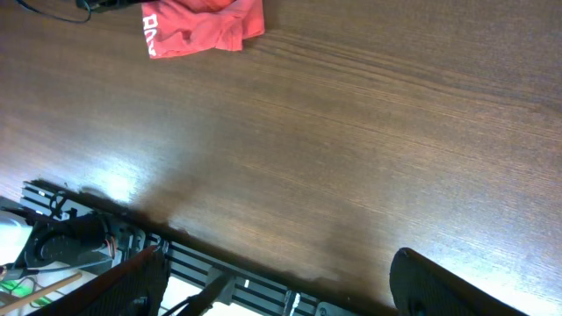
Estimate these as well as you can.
Pixel (376, 258) is at a depth of 405 millimeters.
Seen from the camera, of pixel (120, 112) and pixel (493, 140) the further one is pixel (120, 112).
Pixel (200, 66) appears at a camera distance of 466 millimeters.
From the lens, pixel (168, 204) is about 493 millimeters away.
Relative to the camera, pixel (215, 103) sits at a depth of 461 millimeters.
